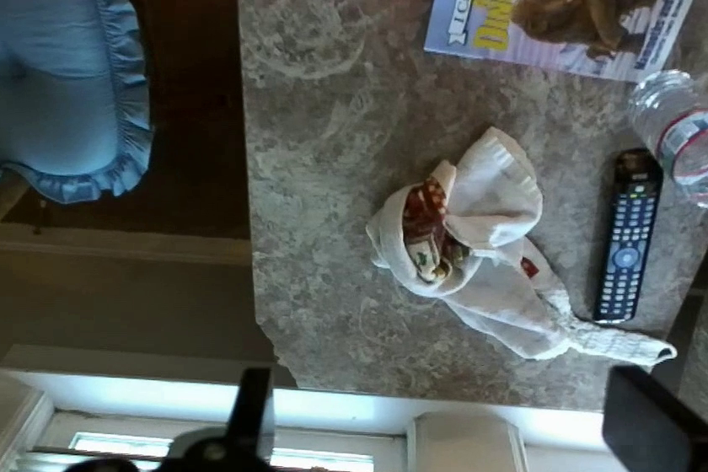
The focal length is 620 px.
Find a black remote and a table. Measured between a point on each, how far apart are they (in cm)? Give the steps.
Black remote: pixel (625, 240), depth: about 68.2 cm
Table: pixel (323, 152), depth: about 67.9 cm
Offset across the image: about 34.7 cm
Depth offset = 68.2 - 67.9 = 0.3 cm
Total distance = sqrt(offset across the image^2 + depth offset^2) = sqrt(34.7^2 + 0.3^2) = 34.7 cm
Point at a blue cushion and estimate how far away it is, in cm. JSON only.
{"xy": [2, 84], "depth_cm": 79.1}
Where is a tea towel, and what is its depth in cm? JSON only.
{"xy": [496, 197], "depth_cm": 65.4}
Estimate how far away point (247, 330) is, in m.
1.160
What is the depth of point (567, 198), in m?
0.685
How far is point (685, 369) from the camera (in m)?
0.784
